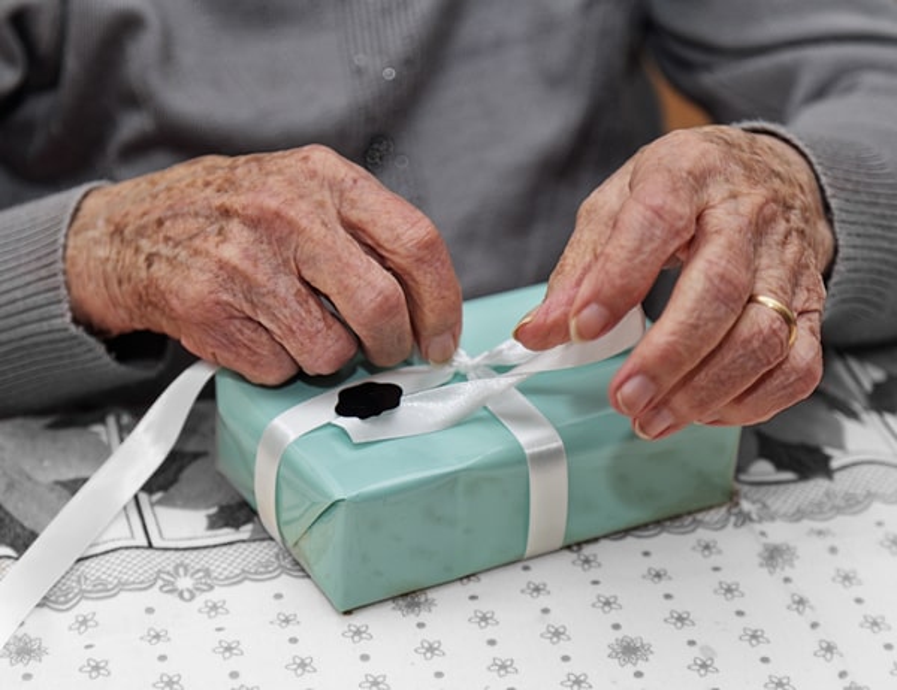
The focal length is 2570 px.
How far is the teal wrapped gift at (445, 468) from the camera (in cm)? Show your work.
Opposite edges: (291, 557), (741, 429)
Actual size ≈ 17.5 cm
Size in pixels = sqrt((741 - 291)^2 + (557 - 429)^2) = 468 px
Depth = focal length * actual size / size in pixels = 2570 * 17.5 / 468 = 96.1 cm
